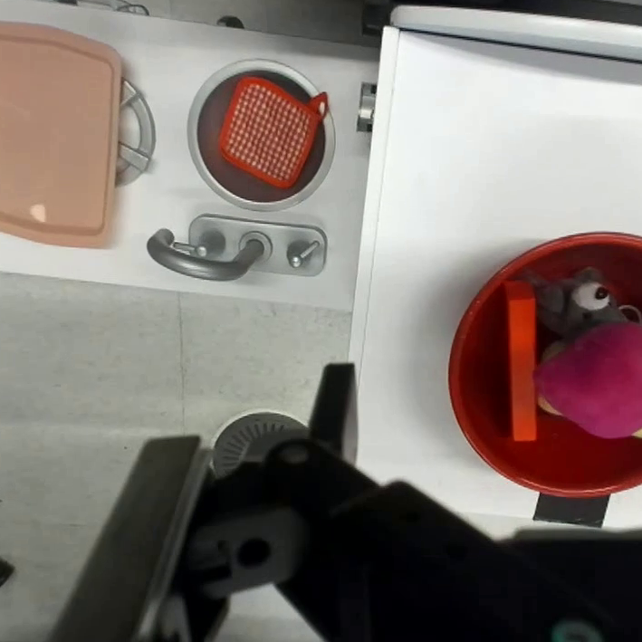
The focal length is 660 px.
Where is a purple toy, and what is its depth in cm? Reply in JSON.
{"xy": [607, 378], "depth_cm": 32.9}
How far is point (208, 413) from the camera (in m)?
1.377
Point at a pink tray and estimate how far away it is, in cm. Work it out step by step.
Pixel: (45, 134)
Opposite edges: (37, 240), (49, 26)
Size in pixels = sqrt((49 - 37)^2 + (240 - 26)^2) = 214 px
Actual size: about 23.1 cm
Distance = focal length * actual size / size in pixels = 660 * 23.1 / 214 = 71.2 cm
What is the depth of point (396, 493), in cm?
9.6
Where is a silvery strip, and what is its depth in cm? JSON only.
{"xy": [173, 532], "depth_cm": 9.4}
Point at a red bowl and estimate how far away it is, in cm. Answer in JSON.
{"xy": [567, 469], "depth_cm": 40.7}
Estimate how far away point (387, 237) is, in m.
0.400
